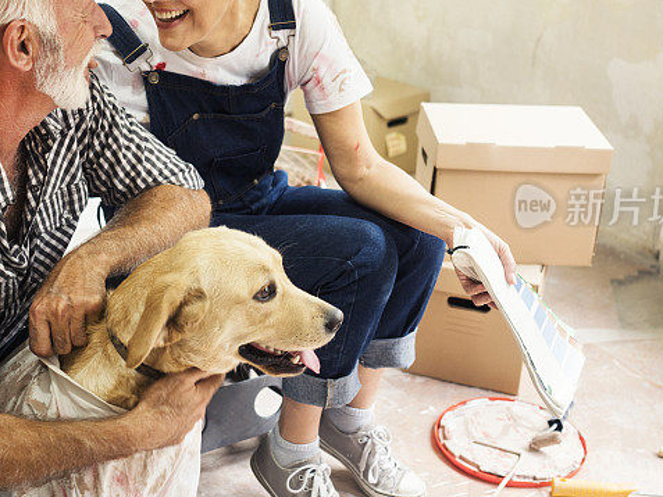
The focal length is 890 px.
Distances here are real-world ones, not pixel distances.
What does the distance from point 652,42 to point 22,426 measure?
8.69ft

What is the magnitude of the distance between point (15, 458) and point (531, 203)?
173 centimetres

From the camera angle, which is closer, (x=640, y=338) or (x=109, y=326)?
(x=109, y=326)

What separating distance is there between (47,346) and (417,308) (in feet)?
3.11

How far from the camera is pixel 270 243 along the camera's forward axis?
6.21 feet

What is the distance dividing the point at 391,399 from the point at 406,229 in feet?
2.38

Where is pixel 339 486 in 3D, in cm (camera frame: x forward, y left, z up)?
(222, -2, -58)

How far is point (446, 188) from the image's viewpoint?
8.48 feet

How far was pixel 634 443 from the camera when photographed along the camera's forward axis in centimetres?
247

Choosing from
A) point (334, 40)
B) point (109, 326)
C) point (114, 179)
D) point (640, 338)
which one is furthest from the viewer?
point (640, 338)

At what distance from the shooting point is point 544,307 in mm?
2041

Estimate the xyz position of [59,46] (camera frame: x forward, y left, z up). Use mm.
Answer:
(1383, 434, 322)

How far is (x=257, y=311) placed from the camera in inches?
59.7

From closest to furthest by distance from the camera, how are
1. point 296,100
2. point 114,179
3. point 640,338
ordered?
point 114,179, point 640,338, point 296,100

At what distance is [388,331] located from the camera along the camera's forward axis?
2.07 metres

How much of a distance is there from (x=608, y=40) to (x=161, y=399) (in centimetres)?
247

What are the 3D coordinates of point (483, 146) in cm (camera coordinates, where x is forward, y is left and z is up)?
(253, -42, 29)

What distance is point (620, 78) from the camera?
331cm

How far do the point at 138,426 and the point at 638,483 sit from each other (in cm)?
145

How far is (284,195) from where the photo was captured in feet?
7.11

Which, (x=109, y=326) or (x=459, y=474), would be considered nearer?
(x=109, y=326)

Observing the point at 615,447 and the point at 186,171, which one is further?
the point at 615,447

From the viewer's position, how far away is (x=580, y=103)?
11.3 feet
